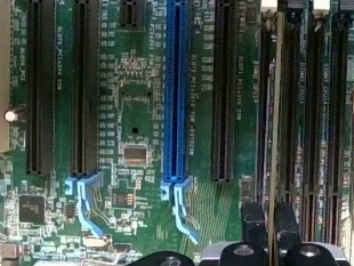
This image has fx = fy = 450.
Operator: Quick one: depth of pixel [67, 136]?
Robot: I'd say 20.9cm.
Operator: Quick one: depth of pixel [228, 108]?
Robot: I'd say 18.7cm.
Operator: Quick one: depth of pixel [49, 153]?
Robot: I'd say 20.8cm.
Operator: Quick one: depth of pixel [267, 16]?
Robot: I'd say 17.7cm.
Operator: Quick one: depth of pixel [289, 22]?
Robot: I'd say 18.0cm.
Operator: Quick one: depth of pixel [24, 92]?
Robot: I'd say 21.0cm.
